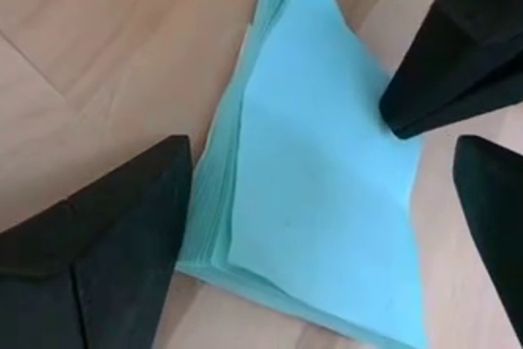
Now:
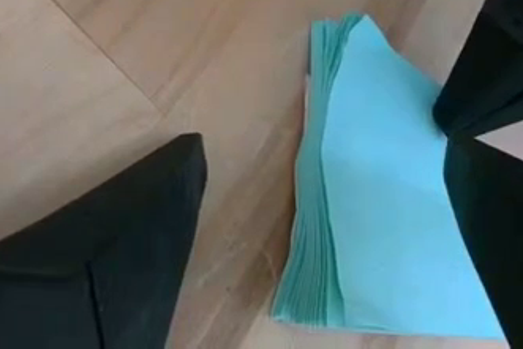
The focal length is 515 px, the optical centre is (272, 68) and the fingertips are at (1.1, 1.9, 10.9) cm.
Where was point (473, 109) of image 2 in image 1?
[420, 103]
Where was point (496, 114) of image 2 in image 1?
[445, 109]
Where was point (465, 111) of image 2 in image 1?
[412, 105]
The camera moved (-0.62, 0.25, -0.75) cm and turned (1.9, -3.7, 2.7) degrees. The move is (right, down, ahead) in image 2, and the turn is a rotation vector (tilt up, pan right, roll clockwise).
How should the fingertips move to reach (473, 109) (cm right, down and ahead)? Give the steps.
Match in image 1: (420, 103)
Lens distortion: small
With the camera's turn undone = (420, 103) rotated by (-1.9, 3.7, -2.7) degrees = (459, 113)
Shift in x = 459 - 473 = -14 px
Pixels from centre = 459 - 272 = 187 px
Depth = (focal length · move right - pixels from centre · move ahead) / shift = (515 · (-0.62) - 187 · (-0.75)) / (-14) = (-319.3 - (-140.25)) / (-14) = -179.05 / (-14) = 12.8 cm
Right of the camera = (x - centre x) · depth / focal length = (473 - 272) · 12.8 / 515 = 5.0 cm
Down from the camera = (y - centre y) · depth / focal length = (109 - 68) · 12.8 / 515 = 1.0 cm
From the fingertips = (right, down, depth) - fingertips = (5.0, 1.0, 12.8) - (1.1, 1.9, 10.9) = (3.9, -0.9, 1.9) cm
Is that point where the fingertips would close? no
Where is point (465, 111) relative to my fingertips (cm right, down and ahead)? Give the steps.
Match in image 1: (412, 105)
Lens distortion: small
With the camera's turn undone = (412, 105) rotated by (-1.9, 3.7, -2.7) degrees = (451, 116)
Shift in x = 451 - 465 = -14 px
Pixels from centre = 451 - 272 = 179 px
Depth = (focal length · move right - pixels from centre · move ahead) / shift = (515 · (-0.62) - 179 · (-0.75)) / (-14) = (-319.3 - (-134.25)) / (-14) = -185.05 / (-14) = 13.2 cm
Right of the camera = (x - centre x) · depth / focal length = (465 - 272) · 13.2 / 515 = 4.9 cm
Down from the camera = (y - centre y) · depth / focal length = (111 - 68) · 13.2 / 515 = 1.1 cm
From the fingertips = (right, down, depth) - fingertips = (4.9, 1.1, 13.2) - (1.1, 1.9, 10.9) = (3.8, -0.8, 2.3) cm
Is that point where the fingertips would close? no
